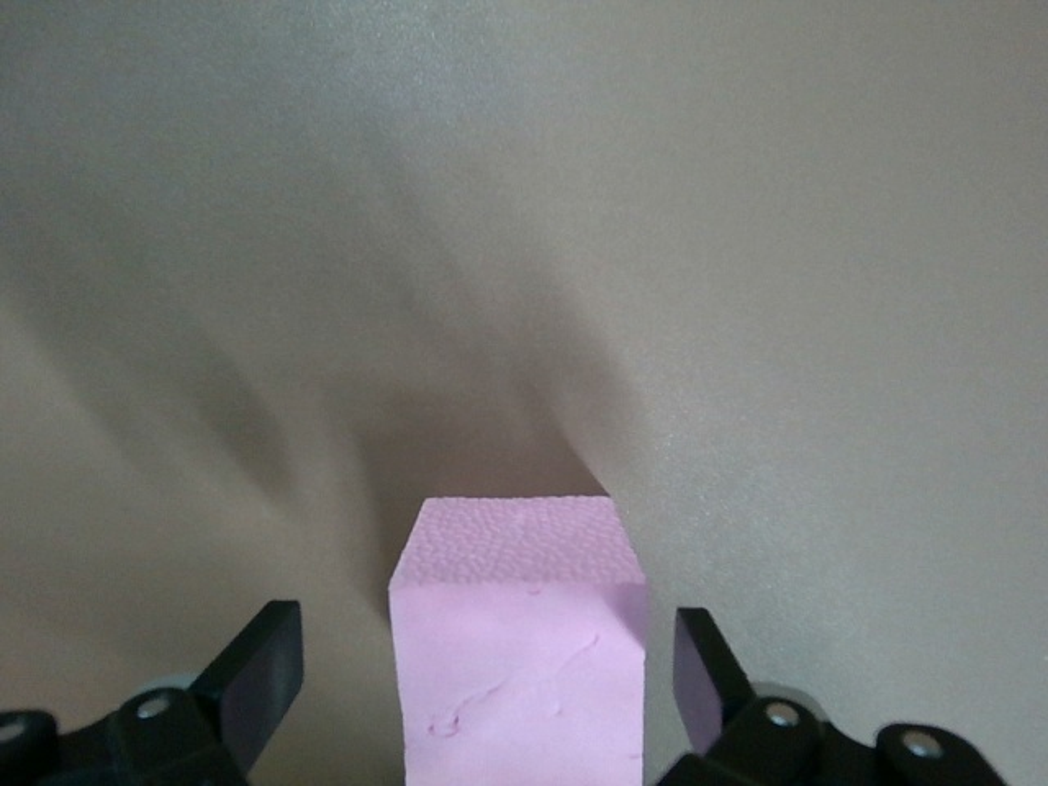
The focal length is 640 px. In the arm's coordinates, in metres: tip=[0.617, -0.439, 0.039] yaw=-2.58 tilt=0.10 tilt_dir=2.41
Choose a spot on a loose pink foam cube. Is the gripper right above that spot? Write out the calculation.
Loose pink foam cube: at (516, 639)
Going straight down, the gripper lands at: (489, 640)
Offset right in the image ≈ 0.007 m
Offset up in the image ≈ 0.010 m
Image right, in the arm's axes = (cos(yaw), sin(yaw)) = (cos(-2.58), sin(-2.58)) = (-0.846, -0.533)
Image up, in the arm's axes = (-sin(yaw), cos(yaw)) = (0.533, -0.846)
Move = offset right * image right + offset up * image up = 0.007 * (-0.846, -0.533) + 0.010 * (0.533, -0.846) = (-0.001, -0.012) m
New position = tip + move = (0.617, -0.439) + (-0.001, -0.012) = (0.616, -0.451) m
Length of the move = sqrt((-0.001)^2 + (-0.012)^2) = 0.012 m
Lined up (within 0.02 m)? 0.012 < 0.02, so yes
